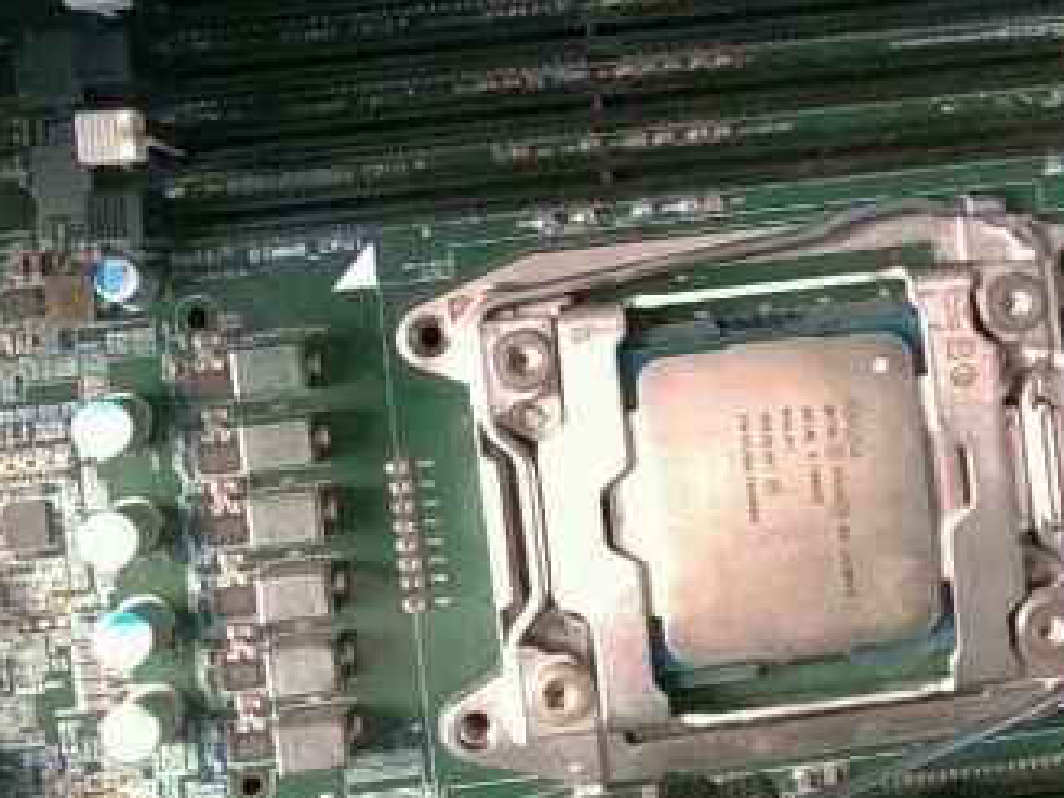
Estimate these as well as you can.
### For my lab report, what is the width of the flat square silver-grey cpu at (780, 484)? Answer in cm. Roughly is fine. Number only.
4

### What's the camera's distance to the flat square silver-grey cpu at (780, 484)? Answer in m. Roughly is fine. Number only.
0.18

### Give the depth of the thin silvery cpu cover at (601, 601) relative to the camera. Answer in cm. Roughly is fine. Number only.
18

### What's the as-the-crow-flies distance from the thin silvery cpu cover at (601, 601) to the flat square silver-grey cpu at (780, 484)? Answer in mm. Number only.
29

